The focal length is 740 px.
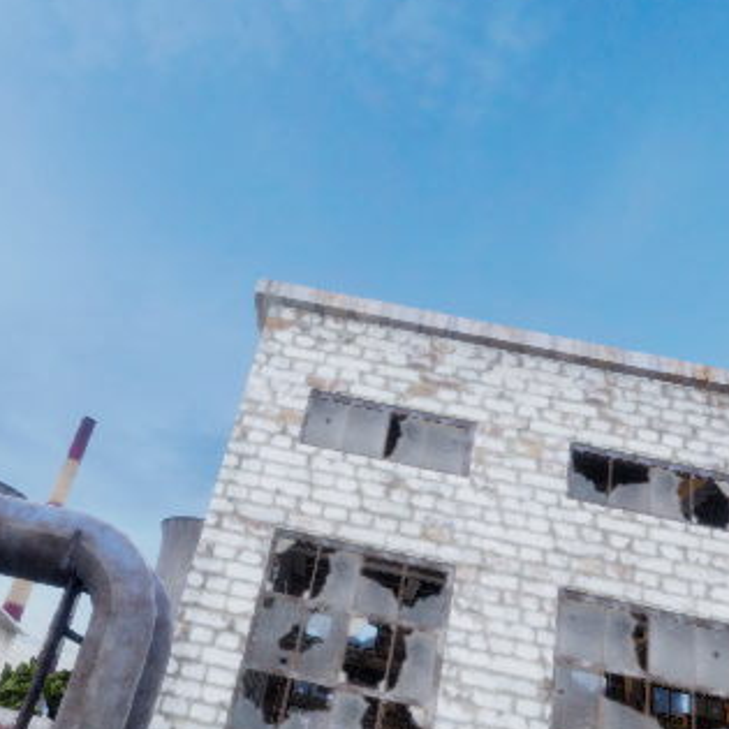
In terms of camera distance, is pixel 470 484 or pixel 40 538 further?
pixel 470 484

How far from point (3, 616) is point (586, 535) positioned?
4105 centimetres

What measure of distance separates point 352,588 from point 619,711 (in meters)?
11.0

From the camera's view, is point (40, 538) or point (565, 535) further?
point (565, 535)

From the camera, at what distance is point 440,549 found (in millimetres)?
11503

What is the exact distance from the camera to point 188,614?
10.7 meters

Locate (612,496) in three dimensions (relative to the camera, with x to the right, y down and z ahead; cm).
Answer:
(635, 350, 1899)

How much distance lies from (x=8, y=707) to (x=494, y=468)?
62.1 m

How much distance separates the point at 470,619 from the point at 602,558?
7.78 ft

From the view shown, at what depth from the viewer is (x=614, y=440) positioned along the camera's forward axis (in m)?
12.7

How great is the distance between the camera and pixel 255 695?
22.3 meters

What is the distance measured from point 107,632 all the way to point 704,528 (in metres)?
9.62

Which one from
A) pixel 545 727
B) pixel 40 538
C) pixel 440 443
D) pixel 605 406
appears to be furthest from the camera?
pixel 440 443

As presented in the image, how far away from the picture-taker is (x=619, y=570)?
454 inches

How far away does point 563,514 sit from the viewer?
1194 centimetres

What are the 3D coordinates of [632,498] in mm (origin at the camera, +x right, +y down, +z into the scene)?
(6826, 3531, 18839)

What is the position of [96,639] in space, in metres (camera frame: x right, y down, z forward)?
(-2.38, 2.47, 6.35)

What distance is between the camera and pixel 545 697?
34.4ft

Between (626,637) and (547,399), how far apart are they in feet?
65.4

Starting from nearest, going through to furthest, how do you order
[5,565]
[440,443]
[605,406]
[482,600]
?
[5,565] → [482,600] → [605,406] → [440,443]

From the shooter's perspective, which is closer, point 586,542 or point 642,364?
point 586,542

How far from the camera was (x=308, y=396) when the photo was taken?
12.7 m

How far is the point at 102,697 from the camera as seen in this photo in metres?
6.11
